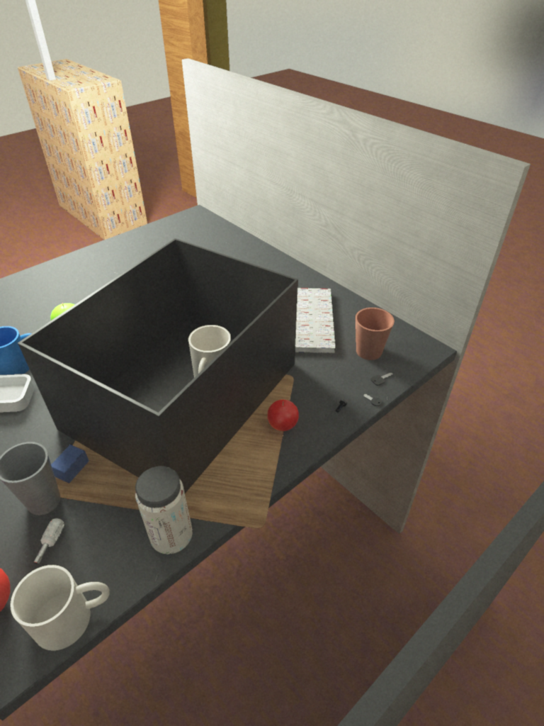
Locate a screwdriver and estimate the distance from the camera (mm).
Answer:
(49, 537), 787 mm

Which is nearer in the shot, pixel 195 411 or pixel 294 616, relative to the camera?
pixel 195 411

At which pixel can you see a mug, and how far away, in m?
(49, 600), 0.733 m

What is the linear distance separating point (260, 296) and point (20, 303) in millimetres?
657

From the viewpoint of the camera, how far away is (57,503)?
847 millimetres

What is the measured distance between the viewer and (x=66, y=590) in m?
0.734

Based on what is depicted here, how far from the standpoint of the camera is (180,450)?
79.9 centimetres

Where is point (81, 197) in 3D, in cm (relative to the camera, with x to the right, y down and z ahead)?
(-116.7, -101.1, 307.9)

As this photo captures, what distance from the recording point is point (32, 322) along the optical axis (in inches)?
47.81

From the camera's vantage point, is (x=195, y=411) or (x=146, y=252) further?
(x=146, y=252)

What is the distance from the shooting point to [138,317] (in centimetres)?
105.5

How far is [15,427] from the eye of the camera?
977mm

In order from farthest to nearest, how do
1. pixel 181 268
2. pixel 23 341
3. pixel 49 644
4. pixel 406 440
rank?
pixel 406 440
pixel 181 268
pixel 23 341
pixel 49 644

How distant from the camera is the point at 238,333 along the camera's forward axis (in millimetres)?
1141

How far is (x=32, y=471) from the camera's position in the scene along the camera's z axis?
2.760ft

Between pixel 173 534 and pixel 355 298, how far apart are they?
771 mm

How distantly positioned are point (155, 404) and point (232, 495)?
10.53 inches

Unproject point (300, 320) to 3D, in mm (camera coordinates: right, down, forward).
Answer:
(68, -102, 1196)

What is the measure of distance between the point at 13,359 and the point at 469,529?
148.0cm
